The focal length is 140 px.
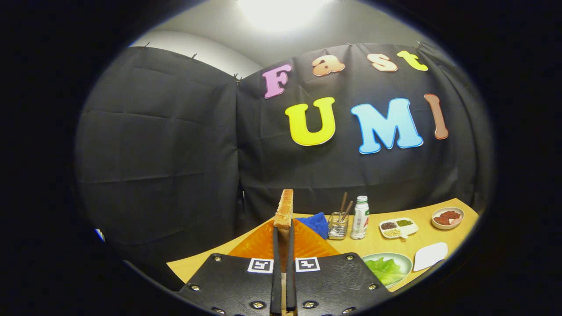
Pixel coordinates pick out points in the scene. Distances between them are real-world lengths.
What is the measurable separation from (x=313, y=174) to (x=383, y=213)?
1.616 feet

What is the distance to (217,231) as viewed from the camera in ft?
2.759

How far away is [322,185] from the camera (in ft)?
2.587

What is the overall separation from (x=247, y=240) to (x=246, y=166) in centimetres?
101.3

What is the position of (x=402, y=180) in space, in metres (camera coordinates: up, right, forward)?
(-0.096, 0.601, 0.553)

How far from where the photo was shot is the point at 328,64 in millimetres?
728

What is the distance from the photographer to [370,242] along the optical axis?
1.285 ft

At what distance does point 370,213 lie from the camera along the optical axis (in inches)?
25.24

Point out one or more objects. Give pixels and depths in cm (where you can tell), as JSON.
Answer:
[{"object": "wooden table", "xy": [382, 245], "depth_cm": 34.2}, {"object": "bread slice", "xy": [284, 210]}]

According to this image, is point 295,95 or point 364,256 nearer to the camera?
point 364,256

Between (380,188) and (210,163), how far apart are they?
1.050m

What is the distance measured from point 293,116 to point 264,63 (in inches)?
69.94

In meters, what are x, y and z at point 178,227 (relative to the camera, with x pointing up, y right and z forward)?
(-0.436, -0.641, 0.600)

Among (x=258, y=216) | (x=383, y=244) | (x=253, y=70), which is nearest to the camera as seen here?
(x=383, y=244)

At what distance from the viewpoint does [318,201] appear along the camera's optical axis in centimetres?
79.9

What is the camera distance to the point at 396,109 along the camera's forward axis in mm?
538

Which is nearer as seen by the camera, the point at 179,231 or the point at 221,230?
the point at 179,231

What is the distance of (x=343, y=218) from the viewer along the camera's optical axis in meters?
0.507
